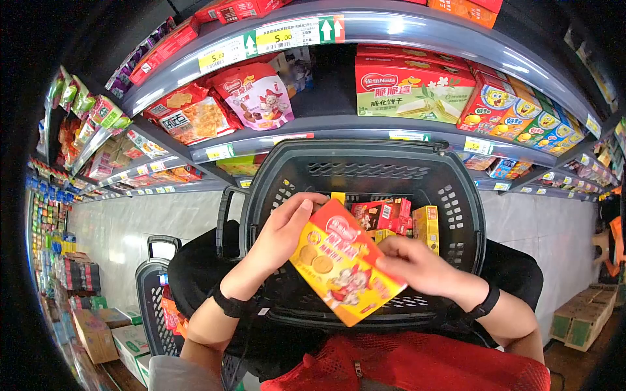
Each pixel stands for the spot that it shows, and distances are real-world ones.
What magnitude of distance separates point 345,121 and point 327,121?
0.129 ft

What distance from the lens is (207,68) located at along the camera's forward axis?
182 millimetres

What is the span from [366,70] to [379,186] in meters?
0.378

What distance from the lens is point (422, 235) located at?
0.498 meters

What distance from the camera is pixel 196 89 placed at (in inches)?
10.53

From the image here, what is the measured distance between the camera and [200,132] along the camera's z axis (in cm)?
41.0

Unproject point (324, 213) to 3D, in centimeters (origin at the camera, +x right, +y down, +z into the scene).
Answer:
(-0.9, 0.5, 24.3)

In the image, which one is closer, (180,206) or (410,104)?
(410,104)

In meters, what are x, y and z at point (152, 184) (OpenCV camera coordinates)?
(-1.025, -0.146, 0.794)

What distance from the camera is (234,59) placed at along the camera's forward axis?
17.8 cm

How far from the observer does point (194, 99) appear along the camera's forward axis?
296mm

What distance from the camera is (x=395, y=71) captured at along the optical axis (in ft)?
0.889

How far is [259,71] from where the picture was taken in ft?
0.960

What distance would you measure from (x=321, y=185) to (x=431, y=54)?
1.545ft

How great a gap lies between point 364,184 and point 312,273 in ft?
1.337

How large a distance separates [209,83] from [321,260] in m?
0.383

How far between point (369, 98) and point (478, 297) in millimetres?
383

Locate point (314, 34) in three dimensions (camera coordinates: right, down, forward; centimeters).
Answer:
(-2.0, -19.5, 15.9)

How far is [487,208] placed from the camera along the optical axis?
718 mm
